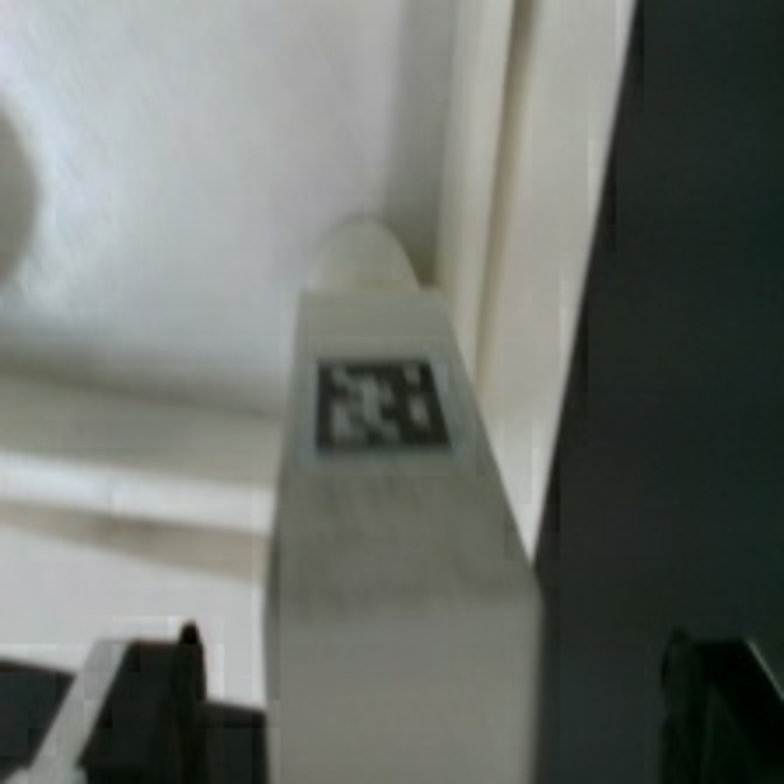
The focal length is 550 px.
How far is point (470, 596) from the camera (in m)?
0.064
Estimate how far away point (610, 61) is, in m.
0.119
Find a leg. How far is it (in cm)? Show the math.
Location: (393, 526)
Endpoints: (278, 502), (505, 502)
Apparent size = 505 - 278 = 227 px
Physical size ≈ 3.1 cm
Depth = focal length × physical size / apparent size = 550 × 3.1 / 227 = 7.5 cm
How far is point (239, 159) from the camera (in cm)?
14.0
